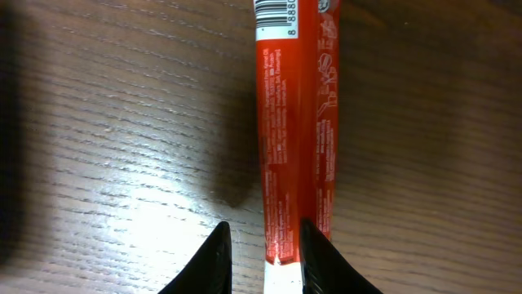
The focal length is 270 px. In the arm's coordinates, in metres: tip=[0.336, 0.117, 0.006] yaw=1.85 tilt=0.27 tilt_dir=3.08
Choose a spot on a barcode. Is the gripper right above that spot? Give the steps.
Barcode: pixel (277, 19)
Where the gripper would land: (254, 221)
Offset right in the image ≈ 0.005 m
Offset up in the image ≈ 0.075 m
Image right, in the arm's axes = (cos(yaw), sin(yaw)) = (cos(1.85), sin(1.85)) = (-0.276, 0.961)
Image up, in the arm's axes = (-sin(yaw), cos(yaw)) = (-0.961, -0.276)
Move = offset right × image right + offset up × image up = 0.005 × (-0.276, 0.961) + 0.075 × (-0.961, -0.276) = (-0.073, -0.016) m
Target = tip + move = (0.336, 0.117) + (-0.073, -0.016) = (0.263, 0.101) m
Length of the move = √((-0.073)² + (-0.016)²) = 0.075 m
Lined up (within 0.02 m)? 0.075 ≥ 0.02, so no
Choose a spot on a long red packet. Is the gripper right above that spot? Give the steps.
Long red packet: pixel (294, 123)
Where the gripper would land: (254, 221)
Offset right in the image ≈ 0.011 m
Offset up in the image ≈ 0.043 m
Image right, in the arm's axes = (cos(yaw), sin(yaw)) = (cos(1.85), sin(1.85)) = (-0.276, 0.961)
Image up, in the arm's axes = (-sin(yaw), cos(yaw)) = (-0.961, -0.276)
Move = offset right × image right + offset up × image up = 0.011 × (-0.276, 0.961) + 0.043 × (-0.961, -0.276) = (-0.044, -0.001) m
Target = tip + move = (0.336, 0.117) + (-0.044, -0.001) = (0.292, 0.116) m
Length of the move = √((-0.044)² + (-0.001)²) = 0.044 m
Lined up (within 0.02 m)? 0.044 ≥ 0.02, so no
